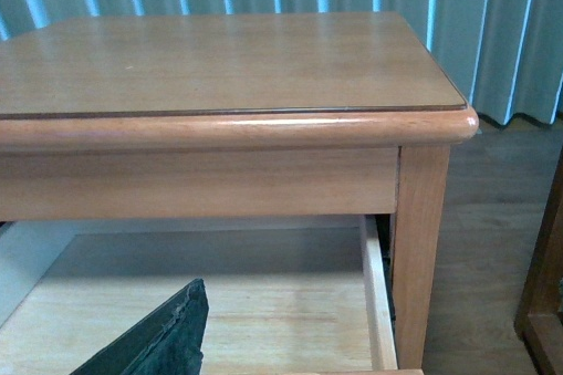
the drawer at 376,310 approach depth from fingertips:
6.3 in.
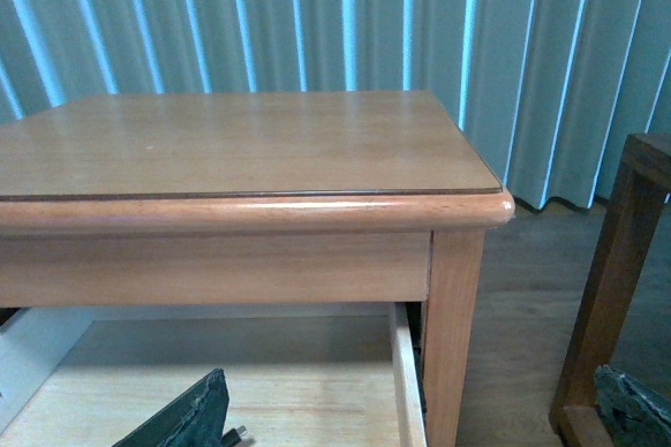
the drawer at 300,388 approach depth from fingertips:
9.6 in.
